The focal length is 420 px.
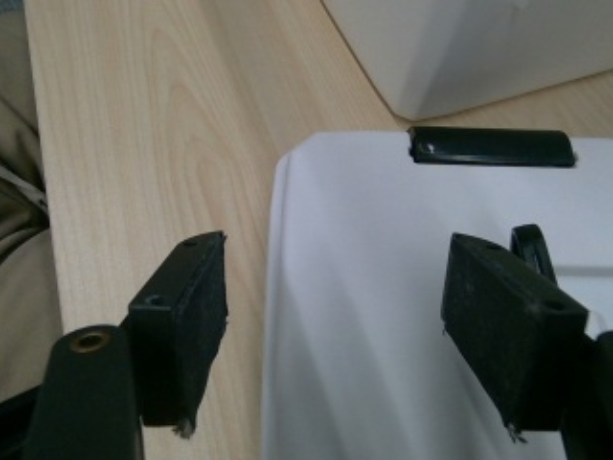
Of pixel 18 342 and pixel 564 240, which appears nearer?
pixel 564 240

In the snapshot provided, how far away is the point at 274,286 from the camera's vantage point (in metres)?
0.15

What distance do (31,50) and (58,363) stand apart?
221 mm

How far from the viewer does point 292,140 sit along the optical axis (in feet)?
0.67

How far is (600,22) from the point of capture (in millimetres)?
184

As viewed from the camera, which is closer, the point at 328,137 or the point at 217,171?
the point at 328,137

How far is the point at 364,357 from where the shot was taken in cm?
13.5

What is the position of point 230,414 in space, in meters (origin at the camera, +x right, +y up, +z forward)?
(-0.027, -0.067, 0.150)

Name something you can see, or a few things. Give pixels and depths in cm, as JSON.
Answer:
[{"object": "lid", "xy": [368, 317], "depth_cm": 14.0}, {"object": "bin", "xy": [502, 48], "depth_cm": 17.5}]

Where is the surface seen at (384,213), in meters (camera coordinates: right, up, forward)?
(0.029, 0.006, 0.156)

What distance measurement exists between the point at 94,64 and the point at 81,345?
0.651 feet

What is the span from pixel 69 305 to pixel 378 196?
12.8cm

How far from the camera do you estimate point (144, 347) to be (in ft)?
0.22

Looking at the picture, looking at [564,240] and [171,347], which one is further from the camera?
[564,240]

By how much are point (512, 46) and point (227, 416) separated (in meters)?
0.19

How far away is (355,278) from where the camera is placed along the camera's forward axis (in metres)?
0.14

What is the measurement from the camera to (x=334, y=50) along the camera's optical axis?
0.758 ft

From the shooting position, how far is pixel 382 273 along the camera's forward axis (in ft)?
0.48
